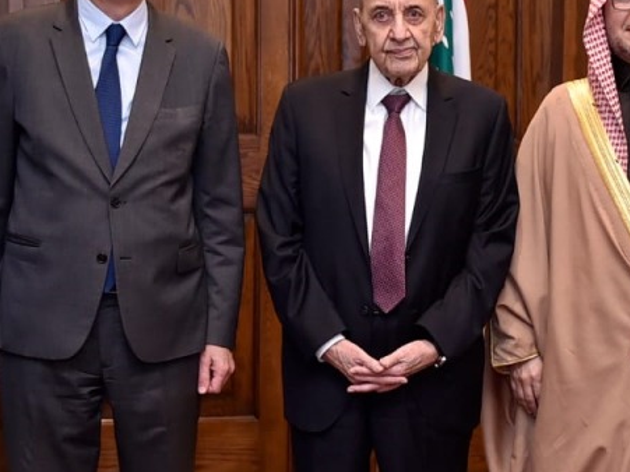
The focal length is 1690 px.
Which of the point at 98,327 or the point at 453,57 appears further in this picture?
the point at 453,57

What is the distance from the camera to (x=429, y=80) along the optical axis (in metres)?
3.81

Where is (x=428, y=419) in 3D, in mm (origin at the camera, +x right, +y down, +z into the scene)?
(251, 408, 3737)

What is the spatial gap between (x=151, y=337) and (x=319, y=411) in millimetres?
402

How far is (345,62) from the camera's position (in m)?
5.81

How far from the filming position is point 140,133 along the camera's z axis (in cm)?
368

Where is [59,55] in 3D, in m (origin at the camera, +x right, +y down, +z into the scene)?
(-0.54, -0.38, 3.70)

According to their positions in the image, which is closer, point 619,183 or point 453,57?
point 619,183

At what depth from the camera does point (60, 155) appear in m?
3.66

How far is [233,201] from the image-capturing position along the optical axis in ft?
12.6

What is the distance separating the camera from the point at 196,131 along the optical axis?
376 cm

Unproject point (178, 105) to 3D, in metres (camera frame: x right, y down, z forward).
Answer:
(-0.30, -0.28, 3.73)

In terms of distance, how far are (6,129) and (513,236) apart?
114 cm

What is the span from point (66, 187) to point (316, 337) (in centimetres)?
62

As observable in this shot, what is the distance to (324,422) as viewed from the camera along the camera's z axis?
3723 mm

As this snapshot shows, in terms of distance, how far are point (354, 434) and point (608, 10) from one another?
1.11 metres

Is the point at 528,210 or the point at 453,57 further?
the point at 453,57

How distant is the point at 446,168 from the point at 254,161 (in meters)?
2.09

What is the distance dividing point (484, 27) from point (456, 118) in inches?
87.2

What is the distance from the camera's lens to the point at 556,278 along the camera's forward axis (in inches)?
149

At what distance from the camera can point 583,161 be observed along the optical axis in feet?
12.4
